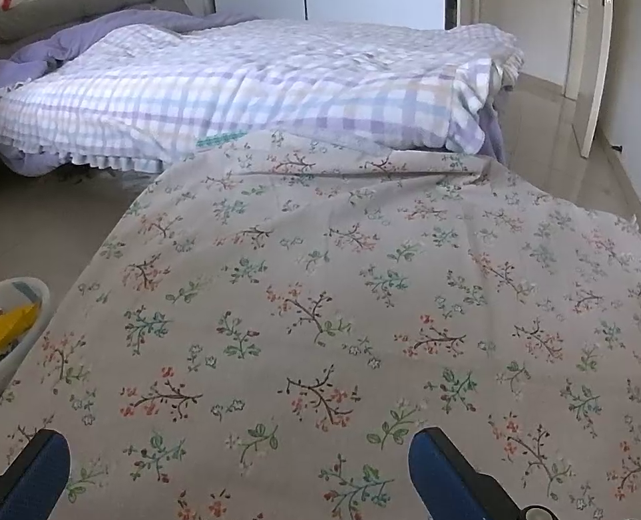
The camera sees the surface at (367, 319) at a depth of 337 mm.
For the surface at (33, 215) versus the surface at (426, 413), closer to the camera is the surface at (426, 413).
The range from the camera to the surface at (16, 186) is 1296 mm.
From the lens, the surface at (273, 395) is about 274 mm away.
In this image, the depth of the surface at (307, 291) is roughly 362 mm.
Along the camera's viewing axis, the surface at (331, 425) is 257 mm out.
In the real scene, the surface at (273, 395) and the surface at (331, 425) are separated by 47 mm, point to point.
